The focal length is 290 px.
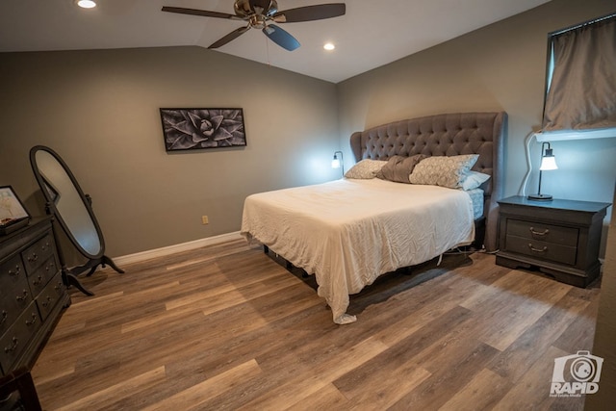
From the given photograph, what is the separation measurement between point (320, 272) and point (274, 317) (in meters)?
0.49

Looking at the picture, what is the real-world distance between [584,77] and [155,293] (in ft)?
13.5

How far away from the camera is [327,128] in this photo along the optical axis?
4840 millimetres

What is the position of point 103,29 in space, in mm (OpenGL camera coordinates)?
(-1928, 1661, -2715)

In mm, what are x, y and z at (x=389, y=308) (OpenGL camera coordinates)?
(609, -771, -2156)

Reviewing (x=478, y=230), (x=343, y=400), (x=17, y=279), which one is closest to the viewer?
(x=343, y=400)

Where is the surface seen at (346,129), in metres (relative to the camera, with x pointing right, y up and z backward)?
(0.64, 1.28, -4.86)

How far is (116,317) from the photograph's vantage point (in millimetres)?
2326

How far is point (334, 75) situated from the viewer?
14.8 ft

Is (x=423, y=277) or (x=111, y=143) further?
(x=111, y=143)

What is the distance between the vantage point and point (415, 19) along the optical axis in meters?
2.86

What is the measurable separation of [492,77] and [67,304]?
4.56 meters

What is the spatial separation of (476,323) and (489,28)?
111 inches

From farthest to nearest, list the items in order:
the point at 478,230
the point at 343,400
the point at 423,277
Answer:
the point at 478,230
the point at 423,277
the point at 343,400

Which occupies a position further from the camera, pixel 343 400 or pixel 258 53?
pixel 258 53

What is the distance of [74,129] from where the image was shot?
3.12 m

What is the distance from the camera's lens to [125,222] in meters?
3.47

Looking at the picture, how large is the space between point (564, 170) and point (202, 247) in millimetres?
4044

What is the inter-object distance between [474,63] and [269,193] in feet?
8.49

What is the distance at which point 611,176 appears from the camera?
2307mm

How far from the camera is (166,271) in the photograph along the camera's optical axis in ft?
10.4

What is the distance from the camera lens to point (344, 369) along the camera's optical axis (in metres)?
1.62

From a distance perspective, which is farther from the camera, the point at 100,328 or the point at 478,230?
the point at 478,230
